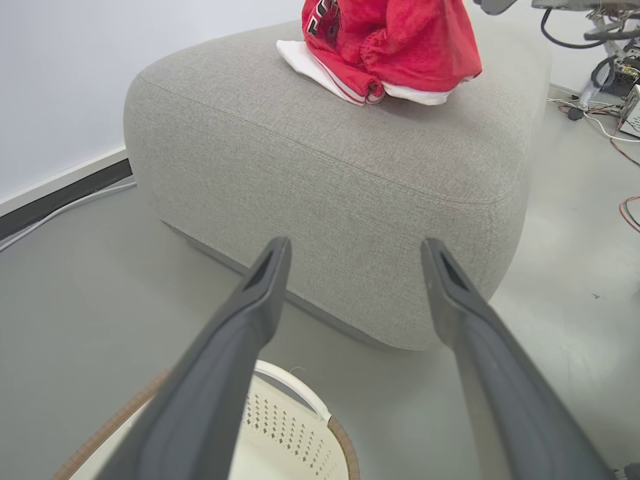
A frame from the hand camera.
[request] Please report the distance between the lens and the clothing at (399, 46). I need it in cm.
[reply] Close to 29.8cm.
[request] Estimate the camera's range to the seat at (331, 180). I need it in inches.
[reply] Close to 12.8in.
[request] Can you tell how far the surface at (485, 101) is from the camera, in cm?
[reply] Around 40.3cm.
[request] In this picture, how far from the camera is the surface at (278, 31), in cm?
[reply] Around 52.0cm.
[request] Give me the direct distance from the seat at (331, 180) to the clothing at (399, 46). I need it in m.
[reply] Roughly 0.143m in a straight line.
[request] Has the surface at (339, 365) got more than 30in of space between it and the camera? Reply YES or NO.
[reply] NO.
